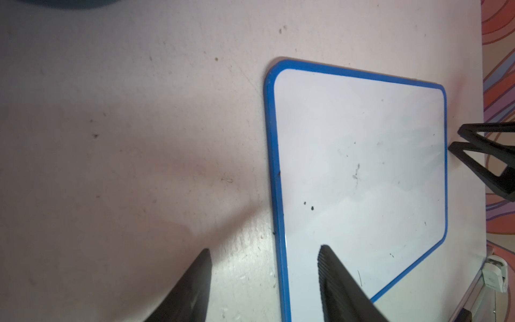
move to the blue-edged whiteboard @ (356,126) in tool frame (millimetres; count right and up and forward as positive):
(91, 38, 97)
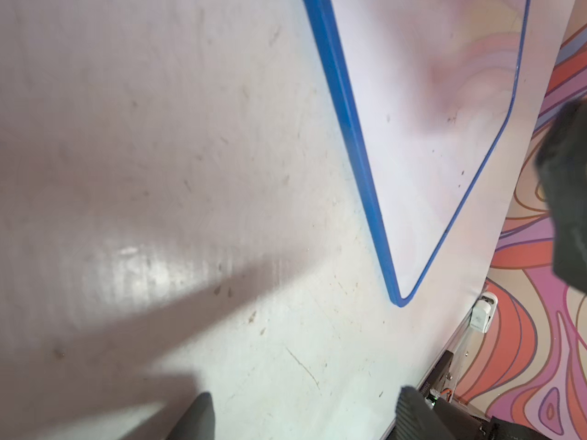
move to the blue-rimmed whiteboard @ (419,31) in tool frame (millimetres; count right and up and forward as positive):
(49, 101, 81)
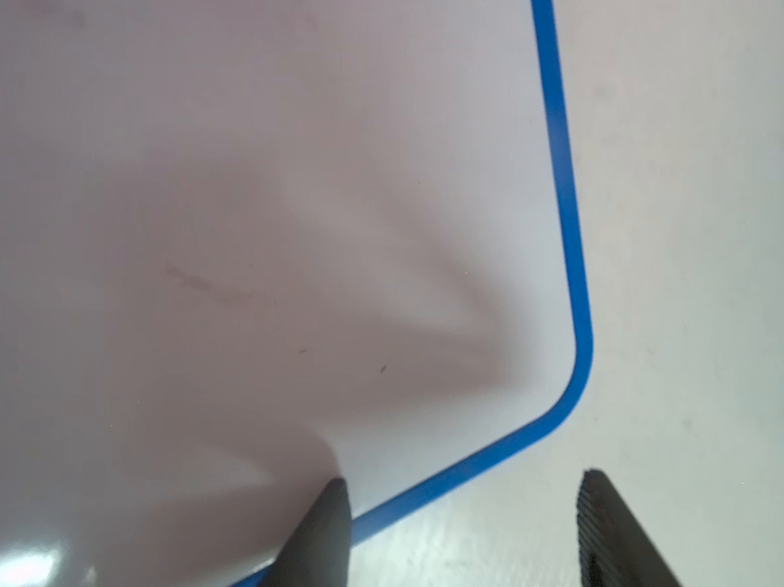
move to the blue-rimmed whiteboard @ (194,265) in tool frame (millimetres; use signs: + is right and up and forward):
(-46, 50, 10)
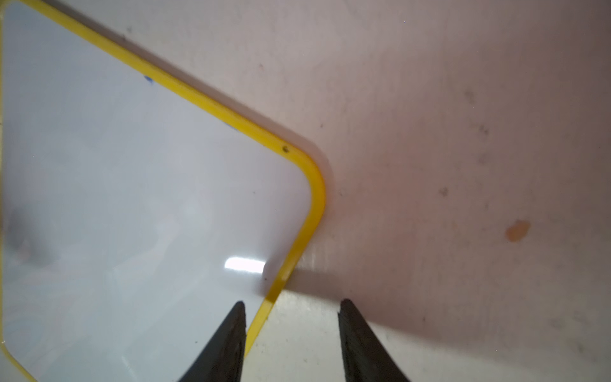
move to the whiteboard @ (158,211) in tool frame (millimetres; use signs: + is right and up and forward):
(-79, 24, 40)
